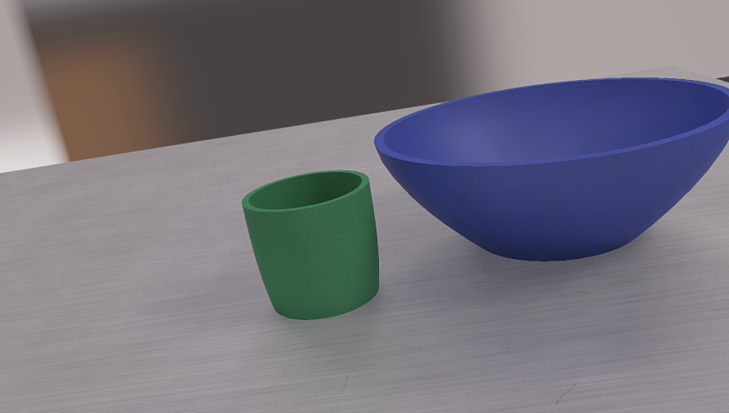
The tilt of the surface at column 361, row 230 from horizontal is 88°.
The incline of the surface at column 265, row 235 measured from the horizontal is 89°.
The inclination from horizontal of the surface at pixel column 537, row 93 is 76°.
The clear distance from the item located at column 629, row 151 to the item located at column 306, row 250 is 10 millimetres.
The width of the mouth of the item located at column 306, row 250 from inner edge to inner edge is 46 millimetres.
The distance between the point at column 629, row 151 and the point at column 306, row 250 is 119 millimetres.
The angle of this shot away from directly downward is 72°.
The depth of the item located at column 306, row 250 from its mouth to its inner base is 40 millimetres.
